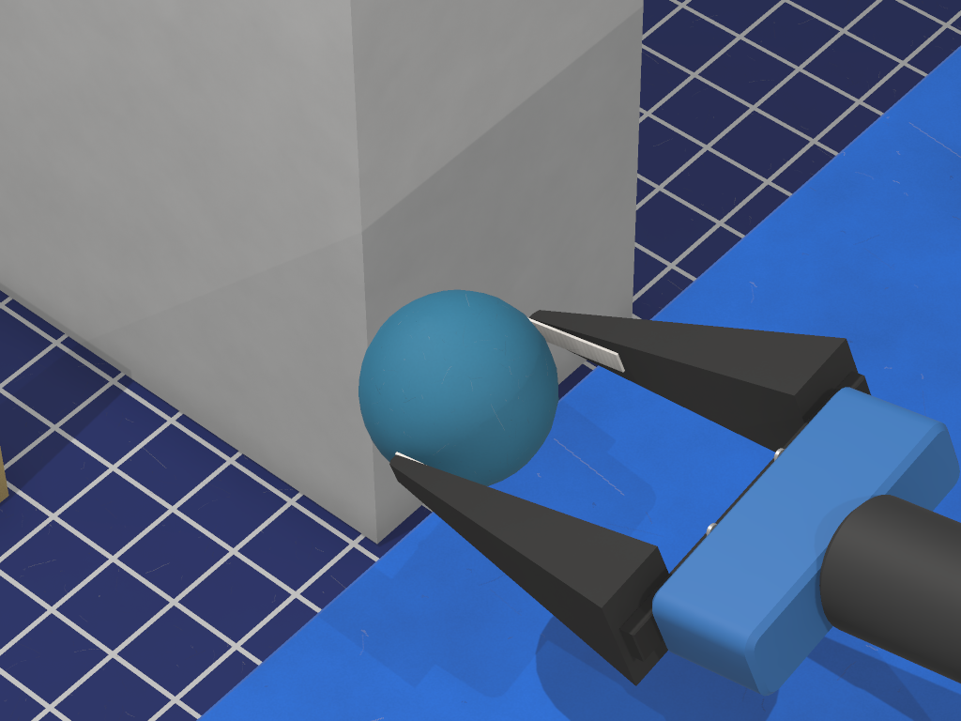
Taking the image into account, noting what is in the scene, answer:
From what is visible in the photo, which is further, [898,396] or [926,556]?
[898,396]

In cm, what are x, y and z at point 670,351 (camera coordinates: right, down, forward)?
(6.1, -0.3, 107.1)

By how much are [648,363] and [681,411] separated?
0.18 metres

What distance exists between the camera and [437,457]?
1.08 m

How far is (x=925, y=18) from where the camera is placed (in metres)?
2.52

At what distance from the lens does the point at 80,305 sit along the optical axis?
88.99 inches

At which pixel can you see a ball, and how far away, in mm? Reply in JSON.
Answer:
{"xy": [460, 386], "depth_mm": 1075}

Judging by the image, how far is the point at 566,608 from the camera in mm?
1023

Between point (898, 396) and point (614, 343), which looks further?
point (898, 396)

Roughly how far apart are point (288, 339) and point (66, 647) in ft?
0.80

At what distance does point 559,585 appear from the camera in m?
1.01

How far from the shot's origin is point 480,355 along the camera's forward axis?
3.535 feet

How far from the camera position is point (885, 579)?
3.163 feet

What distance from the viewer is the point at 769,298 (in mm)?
1295

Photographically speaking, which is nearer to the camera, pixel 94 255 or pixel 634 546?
pixel 634 546

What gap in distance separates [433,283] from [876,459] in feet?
3.50

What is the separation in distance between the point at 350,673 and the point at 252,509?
3.377 feet

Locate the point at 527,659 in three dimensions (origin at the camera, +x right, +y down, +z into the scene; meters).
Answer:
(0.017, 0.106, 1.176)
